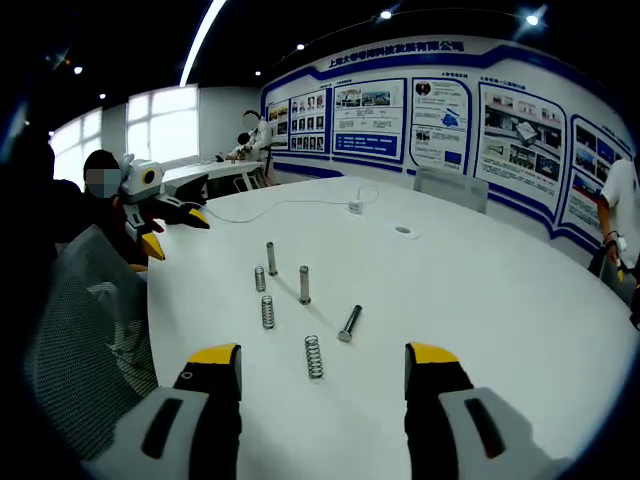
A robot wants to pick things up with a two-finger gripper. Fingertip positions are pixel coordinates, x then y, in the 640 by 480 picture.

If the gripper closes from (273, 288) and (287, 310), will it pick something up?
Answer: No

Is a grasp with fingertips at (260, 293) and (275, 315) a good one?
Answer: Yes

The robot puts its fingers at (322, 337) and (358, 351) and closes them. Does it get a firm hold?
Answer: No

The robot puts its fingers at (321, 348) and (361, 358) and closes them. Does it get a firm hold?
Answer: No

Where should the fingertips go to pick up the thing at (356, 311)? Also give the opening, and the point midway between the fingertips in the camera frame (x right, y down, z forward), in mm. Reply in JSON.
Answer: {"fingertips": [[339, 320], [363, 326]], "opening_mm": 33, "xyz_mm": [35, 99, 259]}

